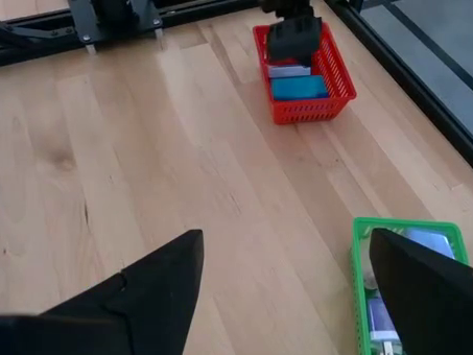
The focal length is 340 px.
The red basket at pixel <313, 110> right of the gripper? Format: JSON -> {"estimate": true}
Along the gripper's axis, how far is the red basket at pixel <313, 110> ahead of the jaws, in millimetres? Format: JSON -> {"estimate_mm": 361}
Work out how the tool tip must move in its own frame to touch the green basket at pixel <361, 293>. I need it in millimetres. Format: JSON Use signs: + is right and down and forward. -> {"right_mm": 84, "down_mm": 150, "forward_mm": 165}
